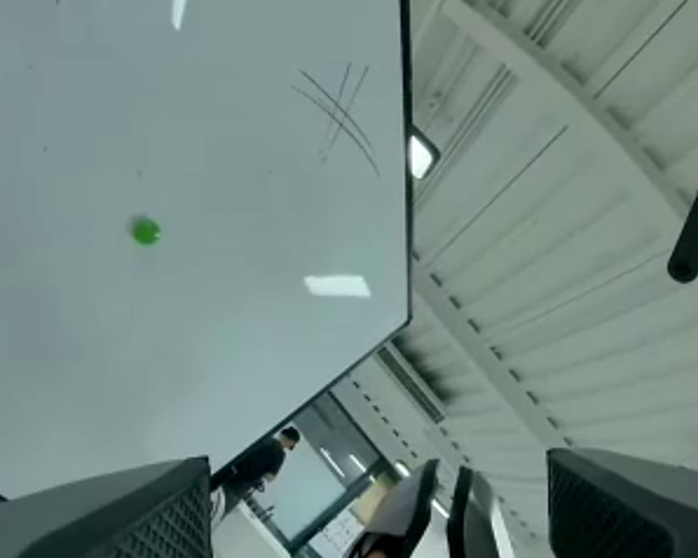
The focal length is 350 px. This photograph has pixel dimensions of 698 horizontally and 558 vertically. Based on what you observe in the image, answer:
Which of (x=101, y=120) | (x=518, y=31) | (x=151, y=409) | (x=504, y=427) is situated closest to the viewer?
(x=101, y=120)

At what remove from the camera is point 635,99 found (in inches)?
42.51

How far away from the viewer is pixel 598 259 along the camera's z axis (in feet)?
5.07

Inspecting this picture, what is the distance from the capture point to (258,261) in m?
0.54

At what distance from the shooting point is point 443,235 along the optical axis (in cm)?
240.7

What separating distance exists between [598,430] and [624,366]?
2.292 ft

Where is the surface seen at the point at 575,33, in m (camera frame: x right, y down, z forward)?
(0.920, -1.050, 1.134)

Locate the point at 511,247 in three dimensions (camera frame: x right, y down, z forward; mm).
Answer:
(975, -195, 1979)

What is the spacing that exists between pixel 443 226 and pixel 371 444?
3.35 metres

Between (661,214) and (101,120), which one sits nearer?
(101,120)

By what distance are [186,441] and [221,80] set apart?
1.886 feet

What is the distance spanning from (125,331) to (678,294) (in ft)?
6.63

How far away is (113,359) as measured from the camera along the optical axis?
1.425ft

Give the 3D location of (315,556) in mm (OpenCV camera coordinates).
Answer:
(-575, 3919, 4251)

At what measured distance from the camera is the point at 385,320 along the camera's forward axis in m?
0.86

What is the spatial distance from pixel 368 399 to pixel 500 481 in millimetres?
1910

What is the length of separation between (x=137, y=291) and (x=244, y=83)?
0.29m

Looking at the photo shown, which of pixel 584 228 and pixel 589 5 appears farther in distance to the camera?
pixel 584 228

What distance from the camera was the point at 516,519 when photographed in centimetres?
372.9

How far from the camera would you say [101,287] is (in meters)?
0.39

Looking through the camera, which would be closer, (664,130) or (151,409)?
(151,409)

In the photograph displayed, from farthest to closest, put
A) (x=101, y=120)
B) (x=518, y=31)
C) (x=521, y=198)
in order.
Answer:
(x=521, y=198), (x=518, y=31), (x=101, y=120)

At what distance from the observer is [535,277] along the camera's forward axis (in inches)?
76.46
